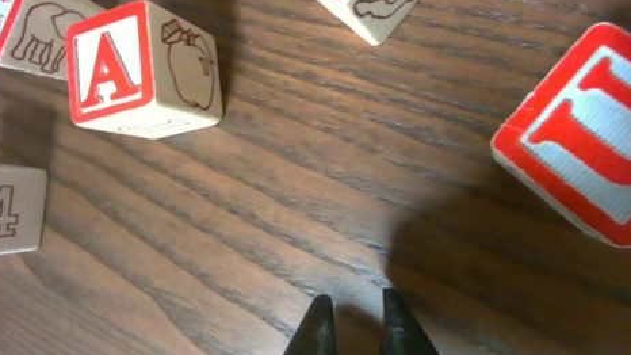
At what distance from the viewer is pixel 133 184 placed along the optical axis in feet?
0.51

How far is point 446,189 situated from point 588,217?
0.135 feet

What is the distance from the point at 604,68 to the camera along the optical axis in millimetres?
73

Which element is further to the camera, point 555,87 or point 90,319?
point 90,319

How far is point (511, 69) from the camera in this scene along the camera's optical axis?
0.350 ft

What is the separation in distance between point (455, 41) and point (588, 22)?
0.03m

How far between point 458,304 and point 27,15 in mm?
150

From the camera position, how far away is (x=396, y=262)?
11.7cm

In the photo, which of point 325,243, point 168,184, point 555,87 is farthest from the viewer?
point 168,184

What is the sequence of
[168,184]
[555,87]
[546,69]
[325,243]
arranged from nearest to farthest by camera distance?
[555,87] < [546,69] < [325,243] < [168,184]

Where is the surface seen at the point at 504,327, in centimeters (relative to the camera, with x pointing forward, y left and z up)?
(10.5, -4.7, -3.7)

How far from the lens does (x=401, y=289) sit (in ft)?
0.38

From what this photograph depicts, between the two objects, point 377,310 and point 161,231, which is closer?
point 377,310

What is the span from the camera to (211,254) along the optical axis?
0.14 metres

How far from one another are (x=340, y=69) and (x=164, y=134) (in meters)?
0.06

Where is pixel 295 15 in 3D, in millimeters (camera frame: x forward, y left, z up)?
(132, 6, 49)

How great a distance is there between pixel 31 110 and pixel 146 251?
78mm

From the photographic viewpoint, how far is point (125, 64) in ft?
0.39

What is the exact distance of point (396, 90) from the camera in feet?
0.39

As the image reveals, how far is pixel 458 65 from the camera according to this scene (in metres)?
0.11

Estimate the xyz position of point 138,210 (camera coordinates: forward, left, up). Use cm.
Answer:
(15.2, 5.9, -1.1)

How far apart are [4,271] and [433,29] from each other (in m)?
0.18

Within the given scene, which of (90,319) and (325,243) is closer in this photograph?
(325,243)
